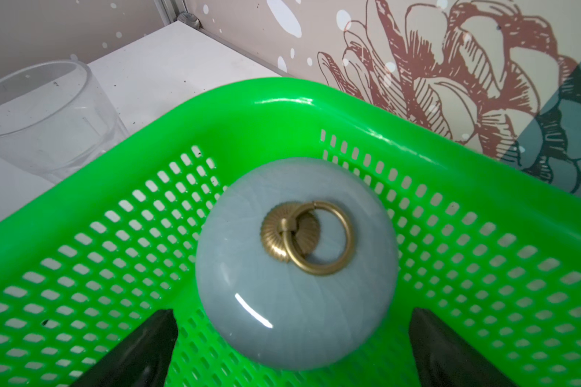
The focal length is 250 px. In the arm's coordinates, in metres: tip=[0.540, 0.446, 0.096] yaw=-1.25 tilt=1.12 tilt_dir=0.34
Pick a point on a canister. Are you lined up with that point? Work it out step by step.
Canister: at (295, 263)
Where the gripper would land if lowered straight down: (290, 321)
Gap right in the picture ≈ 0.003 m
Gap up in the picture ≈ 0.009 m
Picture right, in the arm's axes = (cos(yaw), sin(yaw)) = (cos(-1.25), sin(-1.25)) = (0.315, -0.949)
Picture up, in the arm's axes = (-sin(yaw), cos(yaw)) = (0.949, 0.315)
Move = gap right × picture right + gap up × picture up = 0.003 × (0.315, -0.949) + 0.009 × (0.949, 0.315) = (0.009, 0.000) m
Goal = tip + move = (0.540, 0.446) + (0.009, 0.000) = (0.549, 0.446) m
Distance to move = √(0.009² + 0.000²) = 0.009 m
Lined up (within 0.02 m)? 0.009 < 0.02, so yes
